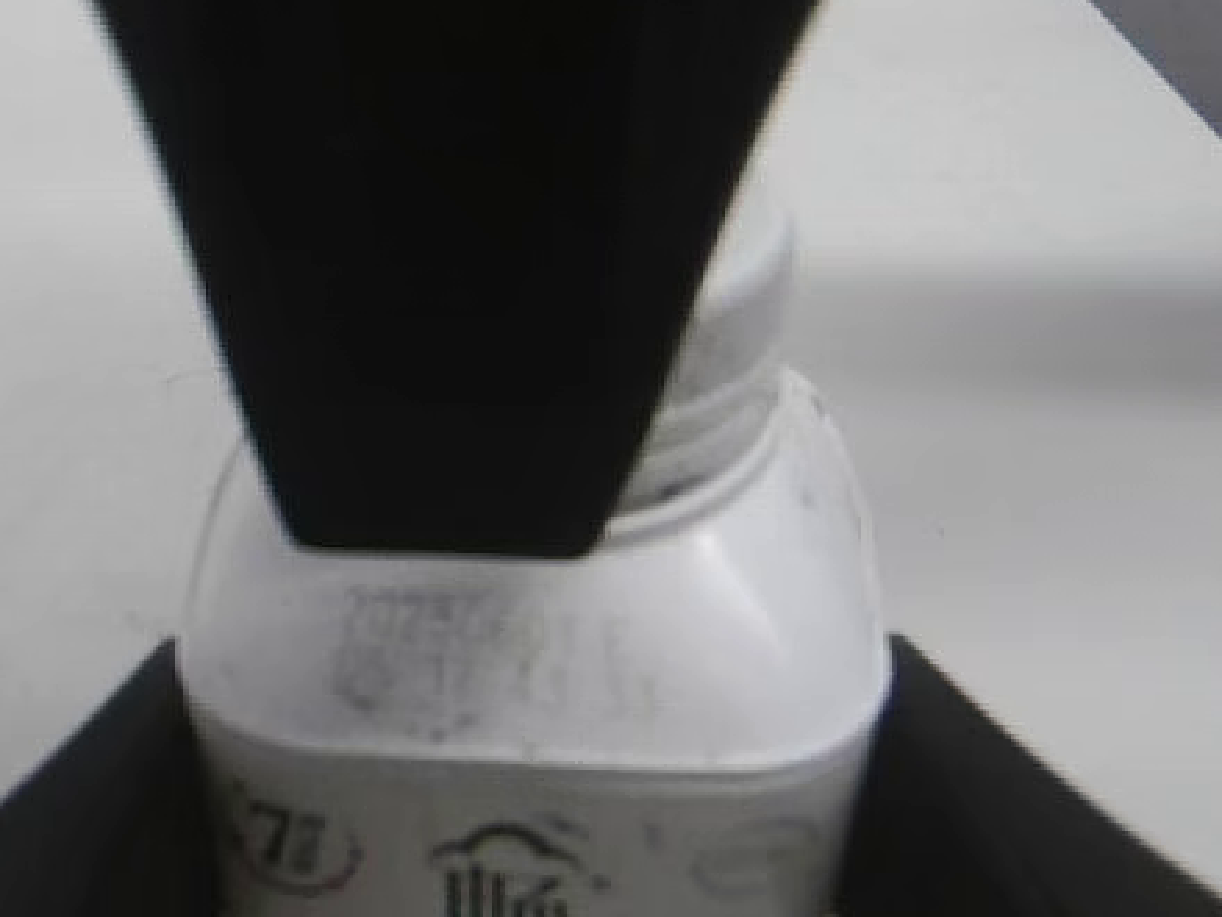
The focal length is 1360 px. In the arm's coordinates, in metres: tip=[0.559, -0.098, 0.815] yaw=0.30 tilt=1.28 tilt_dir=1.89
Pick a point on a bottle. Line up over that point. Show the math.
Bottle: pixel (529, 748)
Where the gripper would land: (531, 742)
Gap right in the image ≈ 0.001 m
Gap up in the image ≈ -0.015 m
Image right, in the arm's axes = (cos(yaw), sin(yaw)) = (cos(0.30), sin(0.30)) = (0.955, 0.296)
Image up, in the arm's axes = (-sin(yaw), cos(yaw)) = (-0.296, 0.955)
Move = gap right · image right + gap up · image up = 0.001 · (0.955, 0.296) + (-0.015) · (-0.296, 0.955) = (0.005, -0.014) m
New position = tip + move = (0.559, -0.098) + (0.005, -0.014) = (0.564, -0.112) m
Length of the move = √(0.005² + (-0.014)²) = 0.015 m
Lined up already (within 0.02 m)? 0.015 < 0.02, so yes
